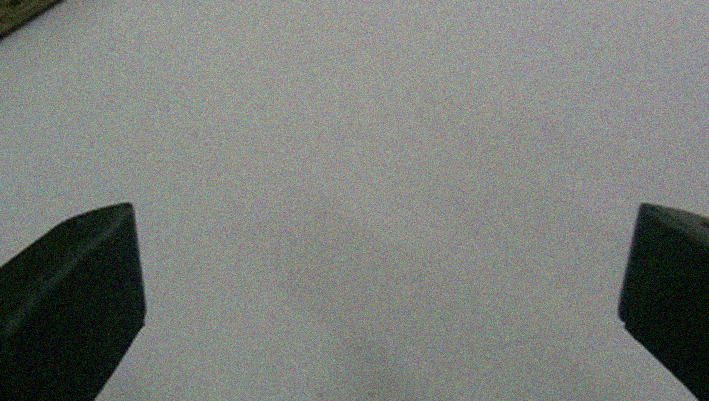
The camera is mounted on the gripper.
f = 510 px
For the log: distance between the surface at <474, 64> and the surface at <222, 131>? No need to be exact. Going straight from the surface at <474, 64> to the surface at <222, 131> covers 135 mm.
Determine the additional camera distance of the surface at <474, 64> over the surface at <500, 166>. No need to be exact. The surface at <474, 64> sits deeper in the scene than the surface at <500, 166>, by 36 mm.
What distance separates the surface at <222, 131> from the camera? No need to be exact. By my estimate, the surface at <222, 131> is 265 mm from the camera.
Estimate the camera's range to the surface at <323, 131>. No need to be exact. The image puts the surface at <323, 131> at a depth of 254 mm.
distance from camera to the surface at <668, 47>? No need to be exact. The scene depth at the surface at <668, 47> is 247 mm.
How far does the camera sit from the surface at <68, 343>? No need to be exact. The surface at <68, 343> is at a depth of 66 mm.
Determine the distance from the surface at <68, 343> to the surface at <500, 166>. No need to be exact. The distance separating the surface at <68, 343> and the surface at <500, 166> is roughly 193 mm.
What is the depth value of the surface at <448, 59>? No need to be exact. In this image, the depth of the surface at <448, 59> is roughly 267 mm.
